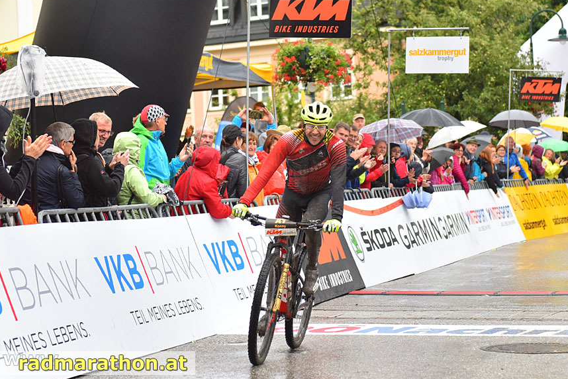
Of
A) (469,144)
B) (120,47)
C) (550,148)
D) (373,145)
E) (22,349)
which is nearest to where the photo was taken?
(22,349)

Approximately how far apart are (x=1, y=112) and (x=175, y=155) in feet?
23.5

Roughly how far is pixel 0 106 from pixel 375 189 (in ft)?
27.8

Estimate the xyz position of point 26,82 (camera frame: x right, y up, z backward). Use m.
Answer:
(-2.13, 0.88, -7.88)

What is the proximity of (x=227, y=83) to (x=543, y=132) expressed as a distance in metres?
10.5

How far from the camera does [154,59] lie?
41.2 ft

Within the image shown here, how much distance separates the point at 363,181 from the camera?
1448cm

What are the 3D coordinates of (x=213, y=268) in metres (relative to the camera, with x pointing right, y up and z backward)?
(-0.69, -0.77, -9.36)

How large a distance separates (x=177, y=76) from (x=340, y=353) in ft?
19.8

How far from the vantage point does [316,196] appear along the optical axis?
856 centimetres

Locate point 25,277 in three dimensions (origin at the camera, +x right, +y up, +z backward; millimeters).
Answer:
(-1823, -623, -6718)

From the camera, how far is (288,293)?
308 inches

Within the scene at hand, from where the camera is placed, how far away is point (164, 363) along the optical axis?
24.7ft

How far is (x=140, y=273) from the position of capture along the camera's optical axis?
8059mm

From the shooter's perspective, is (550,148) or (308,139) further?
(550,148)

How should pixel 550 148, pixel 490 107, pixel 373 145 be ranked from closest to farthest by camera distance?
pixel 373 145, pixel 550 148, pixel 490 107

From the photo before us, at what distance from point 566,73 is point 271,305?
81.0ft

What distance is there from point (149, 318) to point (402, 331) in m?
2.50

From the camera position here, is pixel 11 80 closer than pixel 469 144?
Yes

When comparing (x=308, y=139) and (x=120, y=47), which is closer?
(x=308, y=139)

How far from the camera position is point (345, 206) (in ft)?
42.9

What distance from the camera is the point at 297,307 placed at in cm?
809

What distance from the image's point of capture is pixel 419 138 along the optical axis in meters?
18.6
